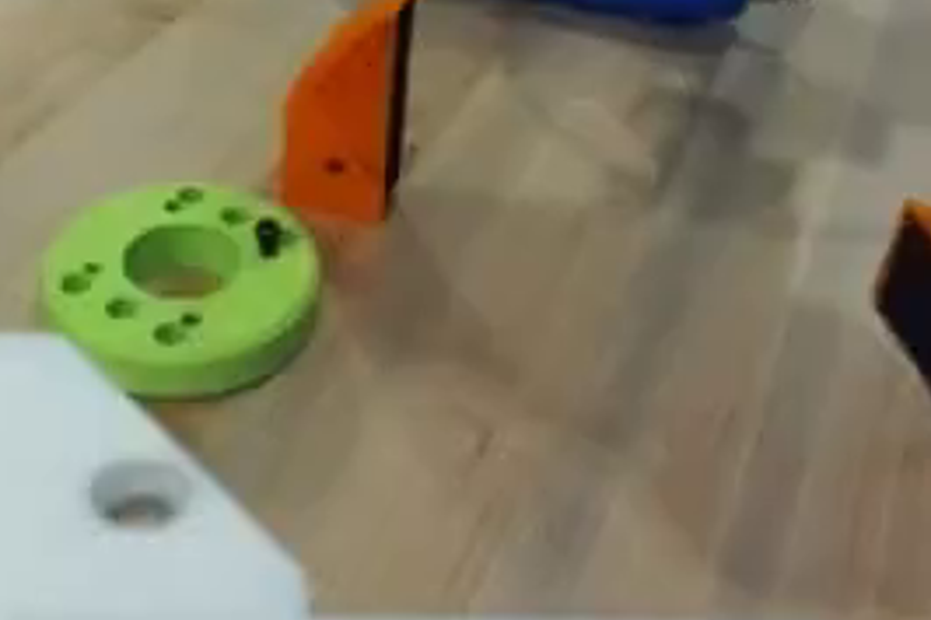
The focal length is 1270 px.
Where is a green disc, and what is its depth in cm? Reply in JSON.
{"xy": [187, 264], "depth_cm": 42.9}
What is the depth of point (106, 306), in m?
0.40
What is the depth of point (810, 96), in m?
0.54
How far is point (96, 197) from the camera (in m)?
0.47
